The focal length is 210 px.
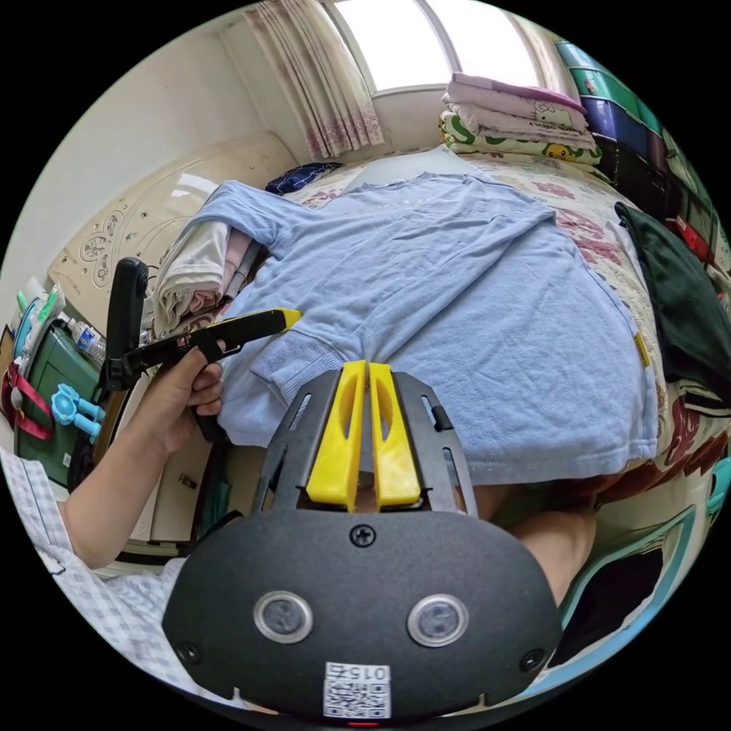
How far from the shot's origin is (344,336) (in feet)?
0.683

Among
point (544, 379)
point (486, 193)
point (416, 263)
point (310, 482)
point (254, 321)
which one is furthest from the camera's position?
point (486, 193)

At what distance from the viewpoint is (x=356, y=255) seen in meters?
0.294

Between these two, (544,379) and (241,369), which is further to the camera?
(241,369)

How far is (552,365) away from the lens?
143 mm

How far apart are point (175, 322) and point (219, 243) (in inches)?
8.42

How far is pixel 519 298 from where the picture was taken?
0.185 metres

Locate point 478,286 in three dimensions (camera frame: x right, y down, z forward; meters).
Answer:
(0.124, -0.092, 0.208)

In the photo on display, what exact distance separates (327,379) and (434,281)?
17.9cm

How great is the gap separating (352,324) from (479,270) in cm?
15.7

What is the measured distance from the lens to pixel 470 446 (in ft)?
0.451

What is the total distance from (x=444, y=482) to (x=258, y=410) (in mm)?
196

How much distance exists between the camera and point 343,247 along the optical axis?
1.087 ft

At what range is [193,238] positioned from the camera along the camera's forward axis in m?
0.316

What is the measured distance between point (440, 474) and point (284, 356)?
191mm

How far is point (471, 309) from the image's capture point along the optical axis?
19.6cm

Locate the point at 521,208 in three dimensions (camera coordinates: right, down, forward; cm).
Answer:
(28.6, -29.8, 26.4)

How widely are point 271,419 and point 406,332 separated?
15.3cm

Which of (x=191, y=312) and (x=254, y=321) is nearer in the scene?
(x=254, y=321)

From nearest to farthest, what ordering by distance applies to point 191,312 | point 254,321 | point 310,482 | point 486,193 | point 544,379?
1. point 310,482
2. point 544,379
3. point 254,321
4. point 486,193
5. point 191,312

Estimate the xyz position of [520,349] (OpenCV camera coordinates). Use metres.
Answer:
(0.135, -0.019, 0.160)

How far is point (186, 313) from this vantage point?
38.0cm

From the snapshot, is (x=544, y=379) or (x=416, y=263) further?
(x=416, y=263)
